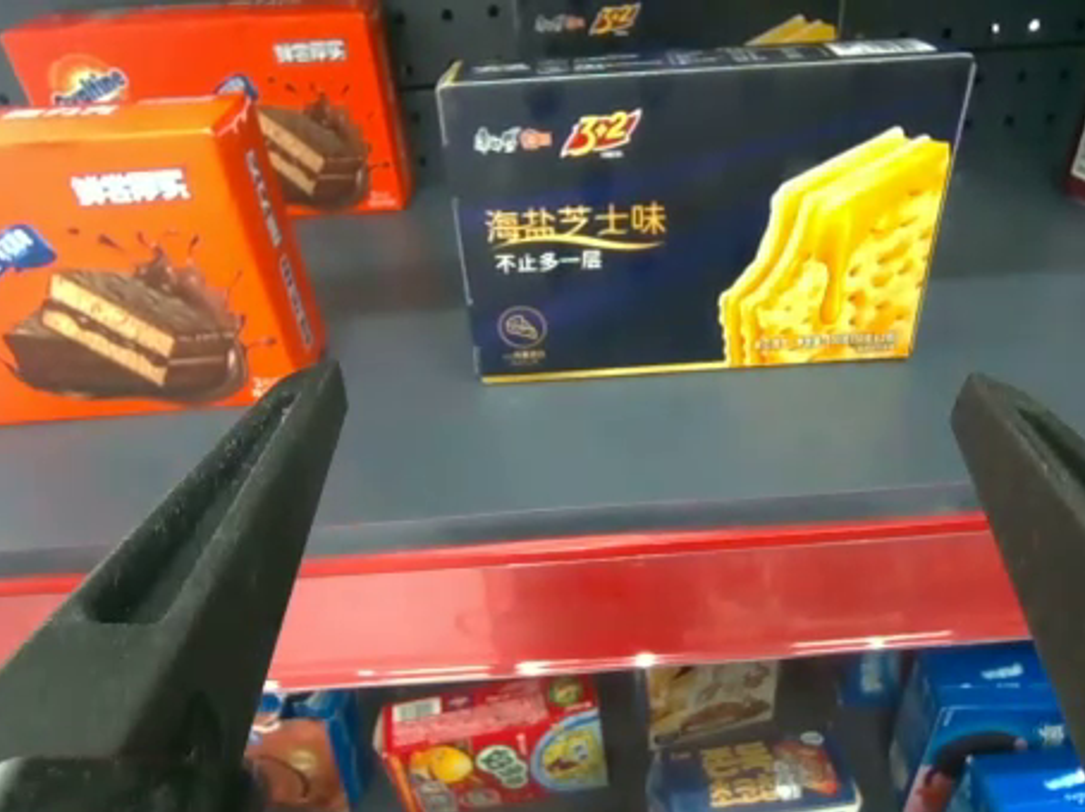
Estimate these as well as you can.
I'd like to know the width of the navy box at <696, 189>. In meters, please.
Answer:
0.105 m
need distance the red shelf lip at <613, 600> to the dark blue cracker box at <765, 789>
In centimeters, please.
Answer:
25.9 cm
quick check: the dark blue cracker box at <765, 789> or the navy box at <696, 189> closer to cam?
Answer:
the navy box
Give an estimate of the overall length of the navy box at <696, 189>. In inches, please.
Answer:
6.2 in
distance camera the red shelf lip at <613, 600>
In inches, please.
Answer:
9.3 in
